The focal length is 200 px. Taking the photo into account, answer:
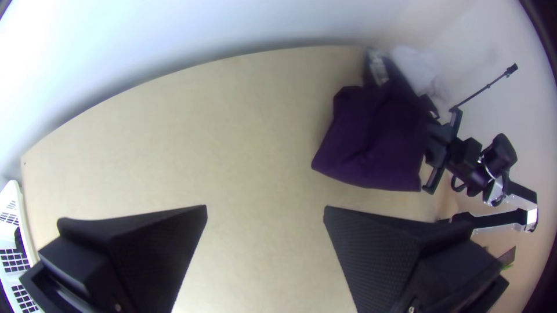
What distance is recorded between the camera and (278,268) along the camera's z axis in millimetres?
297

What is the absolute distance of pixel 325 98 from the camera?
0.437 metres

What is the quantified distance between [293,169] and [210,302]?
0.273m

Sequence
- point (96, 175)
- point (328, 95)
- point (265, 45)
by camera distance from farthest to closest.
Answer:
1. point (265, 45)
2. point (328, 95)
3. point (96, 175)

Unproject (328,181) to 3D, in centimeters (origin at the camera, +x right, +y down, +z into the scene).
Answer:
(12.4, 4.1, 37.1)

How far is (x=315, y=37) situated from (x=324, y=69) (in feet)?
0.792

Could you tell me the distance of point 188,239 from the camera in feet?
0.278

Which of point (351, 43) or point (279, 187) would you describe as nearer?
point (279, 187)

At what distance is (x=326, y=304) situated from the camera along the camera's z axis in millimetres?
293

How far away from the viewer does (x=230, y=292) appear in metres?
0.265

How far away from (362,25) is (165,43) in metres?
0.751

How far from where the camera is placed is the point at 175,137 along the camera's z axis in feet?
1.050

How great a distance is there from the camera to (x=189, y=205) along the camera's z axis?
29.4 centimetres

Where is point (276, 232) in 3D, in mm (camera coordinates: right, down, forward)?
(20, 119, 316)

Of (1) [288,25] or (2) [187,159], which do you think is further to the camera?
(1) [288,25]

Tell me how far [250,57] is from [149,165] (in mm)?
320

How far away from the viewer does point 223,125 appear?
0.350 metres

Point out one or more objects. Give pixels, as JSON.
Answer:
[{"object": "wall", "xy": [64, 64]}]
